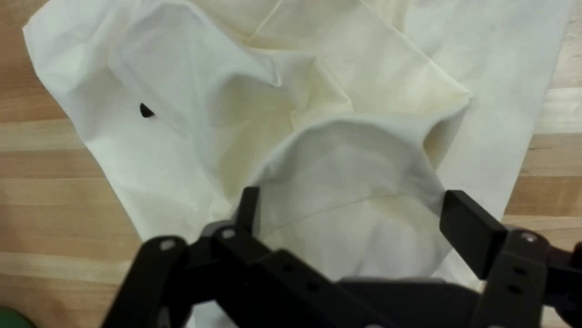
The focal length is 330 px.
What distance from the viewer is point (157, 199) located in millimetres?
282

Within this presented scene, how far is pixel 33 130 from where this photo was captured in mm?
299

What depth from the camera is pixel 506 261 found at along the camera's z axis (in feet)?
0.308

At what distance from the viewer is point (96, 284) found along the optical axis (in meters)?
0.329

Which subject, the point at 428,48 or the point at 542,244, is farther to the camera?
the point at 428,48

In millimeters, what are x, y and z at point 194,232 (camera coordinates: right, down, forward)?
(-82, 57, 283)

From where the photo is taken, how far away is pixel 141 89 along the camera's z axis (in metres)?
0.220

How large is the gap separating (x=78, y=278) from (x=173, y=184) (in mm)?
162

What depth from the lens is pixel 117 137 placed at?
0.274 meters

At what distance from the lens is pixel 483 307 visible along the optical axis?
7.4cm

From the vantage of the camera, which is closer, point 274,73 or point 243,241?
point 243,241

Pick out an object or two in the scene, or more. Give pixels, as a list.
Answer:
- hump (354, 159)

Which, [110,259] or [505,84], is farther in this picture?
[110,259]

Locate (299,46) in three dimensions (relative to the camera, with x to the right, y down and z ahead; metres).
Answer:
(0.005, -0.072, 0.202)

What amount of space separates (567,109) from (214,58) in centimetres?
20.5

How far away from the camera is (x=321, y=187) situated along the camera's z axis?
19.4 centimetres

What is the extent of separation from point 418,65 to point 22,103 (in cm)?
32.6

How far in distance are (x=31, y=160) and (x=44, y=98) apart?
0.211 feet
